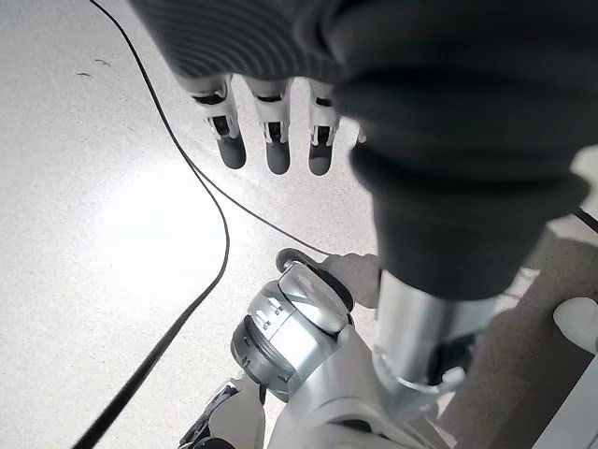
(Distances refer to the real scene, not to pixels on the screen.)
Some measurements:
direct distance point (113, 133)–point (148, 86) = 12.6 centimetres
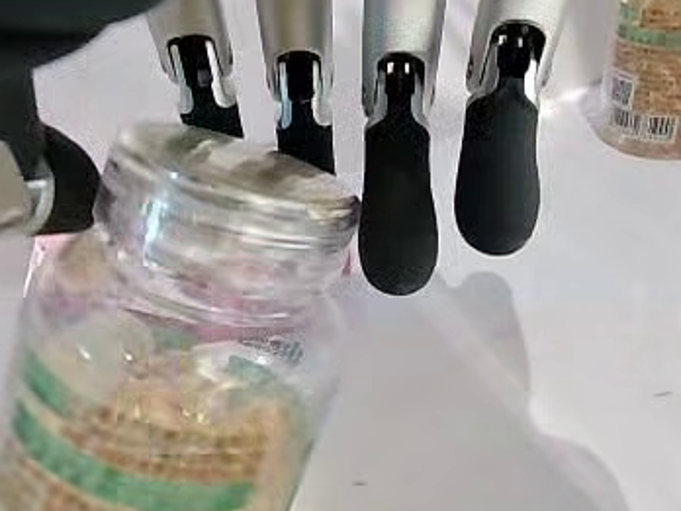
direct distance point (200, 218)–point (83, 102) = 17.3 centimetres
